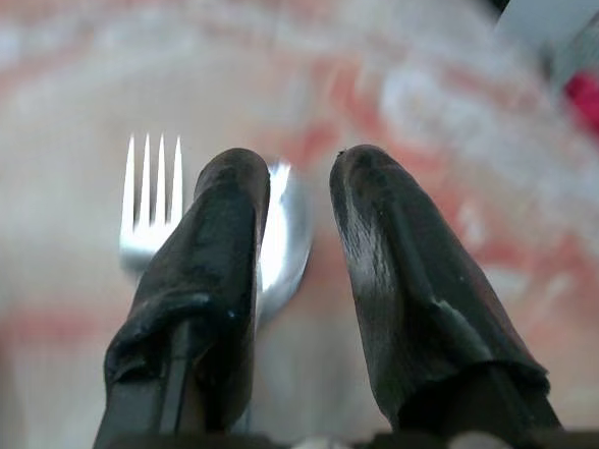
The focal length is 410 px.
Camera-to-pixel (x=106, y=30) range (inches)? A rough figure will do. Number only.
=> 9
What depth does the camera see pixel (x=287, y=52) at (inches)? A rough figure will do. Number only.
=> 10
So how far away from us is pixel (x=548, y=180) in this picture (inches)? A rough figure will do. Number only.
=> 9
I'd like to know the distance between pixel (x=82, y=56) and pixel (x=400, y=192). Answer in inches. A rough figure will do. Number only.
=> 9
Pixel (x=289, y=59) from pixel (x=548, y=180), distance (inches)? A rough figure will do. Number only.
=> 7
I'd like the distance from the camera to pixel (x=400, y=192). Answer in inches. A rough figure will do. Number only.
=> 3
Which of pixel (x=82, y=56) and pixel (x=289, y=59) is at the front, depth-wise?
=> pixel (x=82, y=56)
